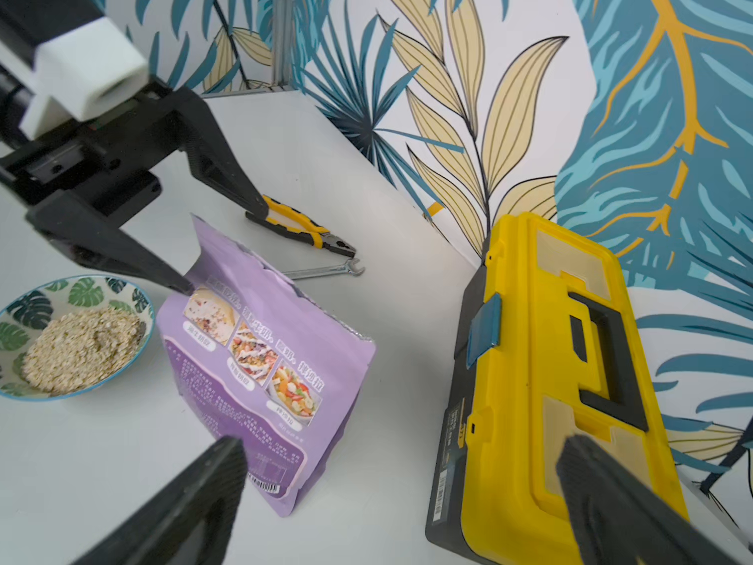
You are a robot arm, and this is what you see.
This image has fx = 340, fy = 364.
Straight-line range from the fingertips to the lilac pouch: 184 millimeters.
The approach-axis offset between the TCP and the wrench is 399 millimeters.
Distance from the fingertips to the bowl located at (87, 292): 419 millimeters.
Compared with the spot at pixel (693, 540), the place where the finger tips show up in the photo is higher.
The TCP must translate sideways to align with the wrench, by 87 millimeters to the left.
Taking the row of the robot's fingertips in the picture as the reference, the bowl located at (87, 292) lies above it.
